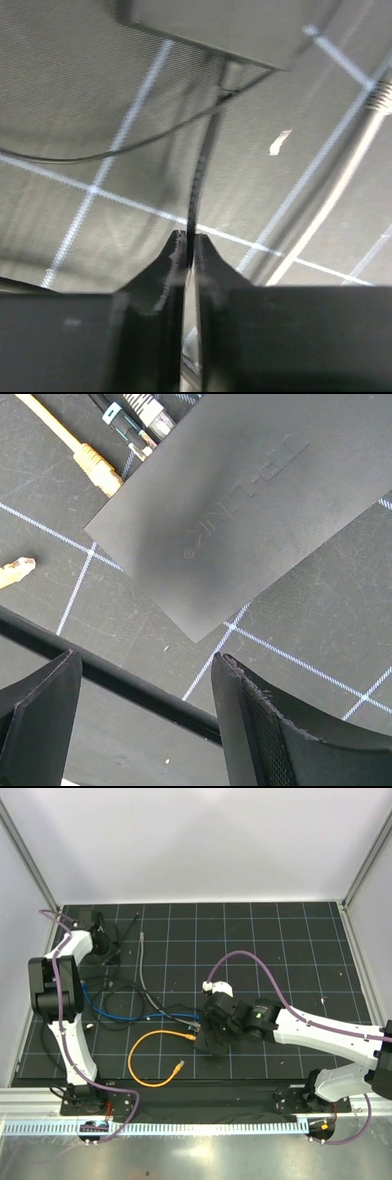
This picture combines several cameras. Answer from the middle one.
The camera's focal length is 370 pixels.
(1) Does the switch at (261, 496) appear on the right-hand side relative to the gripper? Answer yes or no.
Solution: yes
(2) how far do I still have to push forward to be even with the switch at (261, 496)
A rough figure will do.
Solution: 9 centimetres
